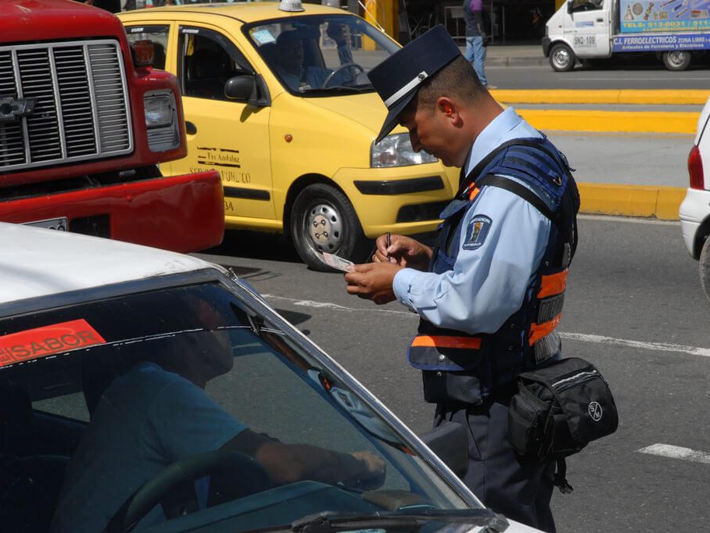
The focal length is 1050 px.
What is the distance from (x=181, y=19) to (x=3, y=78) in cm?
358

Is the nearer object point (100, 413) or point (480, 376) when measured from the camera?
point (100, 413)

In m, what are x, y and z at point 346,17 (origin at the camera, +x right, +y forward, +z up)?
(-0.07, 9.08, 2.16)

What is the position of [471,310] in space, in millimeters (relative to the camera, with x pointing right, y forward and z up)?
(283, 2539, -108)

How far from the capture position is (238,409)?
103 inches

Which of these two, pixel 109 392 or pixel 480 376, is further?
pixel 480 376

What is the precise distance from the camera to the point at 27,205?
5125 millimetres

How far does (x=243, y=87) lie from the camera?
815 cm

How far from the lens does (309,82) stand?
838 centimetres

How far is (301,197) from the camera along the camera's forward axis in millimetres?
8245

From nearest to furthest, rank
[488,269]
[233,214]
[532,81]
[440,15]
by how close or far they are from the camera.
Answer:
[488,269]
[233,214]
[532,81]
[440,15]

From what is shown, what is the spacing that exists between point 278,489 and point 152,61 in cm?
455

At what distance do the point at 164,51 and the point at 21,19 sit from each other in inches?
140

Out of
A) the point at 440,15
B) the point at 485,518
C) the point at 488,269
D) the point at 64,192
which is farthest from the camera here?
the point at 440,15

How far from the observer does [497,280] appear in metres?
2.53

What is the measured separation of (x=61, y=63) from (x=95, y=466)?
4008mm

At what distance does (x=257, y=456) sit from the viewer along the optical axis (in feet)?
7.08

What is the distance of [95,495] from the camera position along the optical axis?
77.6 inches

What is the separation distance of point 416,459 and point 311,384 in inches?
11.4

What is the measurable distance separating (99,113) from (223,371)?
3871 millimetres

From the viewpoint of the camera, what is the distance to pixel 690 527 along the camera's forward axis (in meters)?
3.97

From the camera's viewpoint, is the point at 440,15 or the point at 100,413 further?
the point at 440,15

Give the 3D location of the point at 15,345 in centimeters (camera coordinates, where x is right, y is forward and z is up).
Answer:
(-64, 198, -15)
